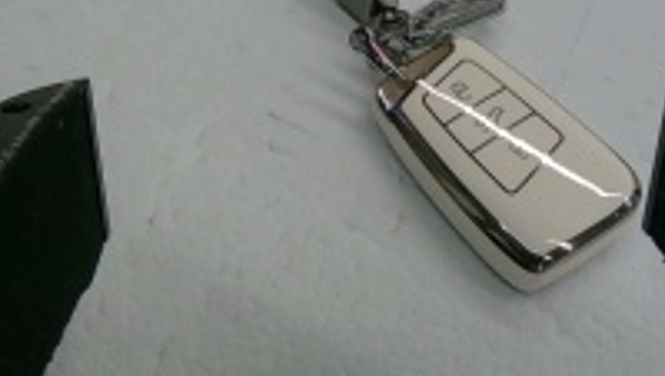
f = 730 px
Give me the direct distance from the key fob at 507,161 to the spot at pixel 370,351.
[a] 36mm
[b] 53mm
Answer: [b] 53mm
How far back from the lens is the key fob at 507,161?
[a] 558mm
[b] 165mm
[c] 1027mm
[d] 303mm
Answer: [b] 165mm
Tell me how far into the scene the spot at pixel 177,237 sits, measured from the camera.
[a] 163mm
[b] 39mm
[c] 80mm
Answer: [a] 163mm
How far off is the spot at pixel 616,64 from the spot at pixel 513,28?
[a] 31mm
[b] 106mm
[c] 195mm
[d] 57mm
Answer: [a] 31mm
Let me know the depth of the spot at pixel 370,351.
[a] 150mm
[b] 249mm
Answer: [a] 150mm
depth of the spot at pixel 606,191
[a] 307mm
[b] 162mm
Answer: [b] 162mm
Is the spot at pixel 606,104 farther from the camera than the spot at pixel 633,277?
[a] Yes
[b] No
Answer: [a] Yes
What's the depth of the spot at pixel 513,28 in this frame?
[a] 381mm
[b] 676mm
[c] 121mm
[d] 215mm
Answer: [d] 215mm
